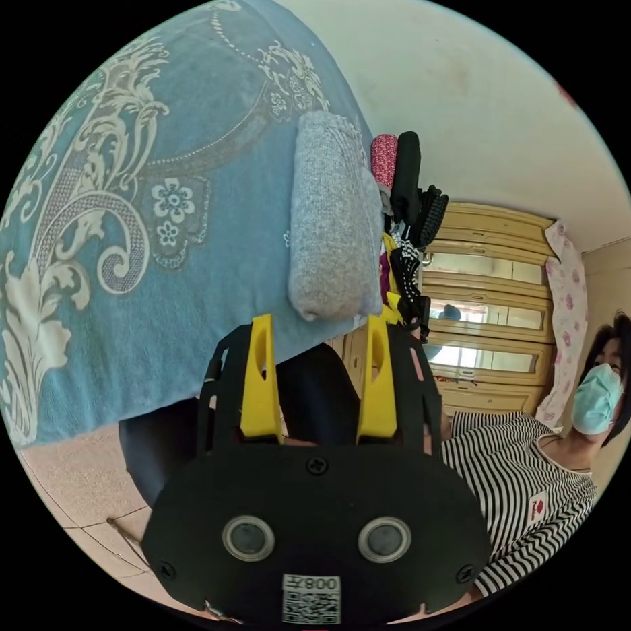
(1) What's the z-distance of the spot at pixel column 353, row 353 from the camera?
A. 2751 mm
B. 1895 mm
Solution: B. 1895 mm
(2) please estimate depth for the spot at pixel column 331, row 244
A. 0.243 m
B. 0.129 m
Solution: A. 0.243 m
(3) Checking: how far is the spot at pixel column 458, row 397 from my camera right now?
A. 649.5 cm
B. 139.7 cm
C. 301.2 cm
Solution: B. 139.7 cm
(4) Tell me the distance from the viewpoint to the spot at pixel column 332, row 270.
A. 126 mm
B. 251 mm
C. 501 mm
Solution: B. 251 mm
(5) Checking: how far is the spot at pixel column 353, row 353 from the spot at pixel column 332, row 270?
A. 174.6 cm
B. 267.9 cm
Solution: A. 174.6 cm
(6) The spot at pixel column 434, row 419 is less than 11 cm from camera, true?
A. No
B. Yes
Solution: B. Yes
